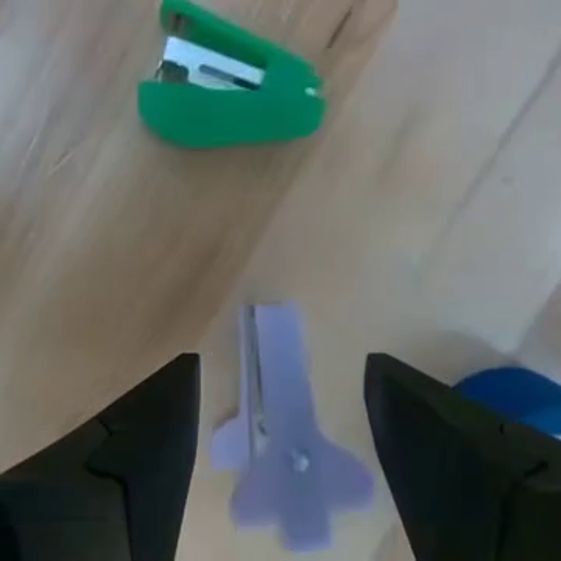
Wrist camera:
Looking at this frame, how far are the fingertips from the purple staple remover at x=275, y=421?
About 0.5 in.
